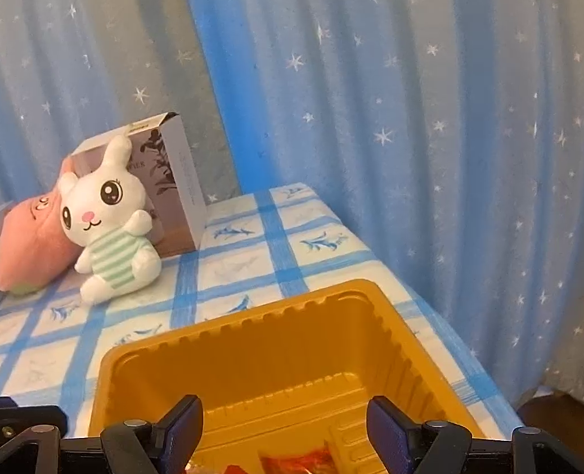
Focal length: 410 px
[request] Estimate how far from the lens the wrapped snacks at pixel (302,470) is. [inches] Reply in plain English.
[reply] 9.2 inches or so.
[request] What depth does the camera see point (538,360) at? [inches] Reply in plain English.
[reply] 36.9 inches.
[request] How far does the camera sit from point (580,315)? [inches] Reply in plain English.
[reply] I'd say 34.8 inches.
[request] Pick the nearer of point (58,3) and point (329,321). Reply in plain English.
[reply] Should be point (329,321).
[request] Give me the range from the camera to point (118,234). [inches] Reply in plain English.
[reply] 18.3 inches, roughly.
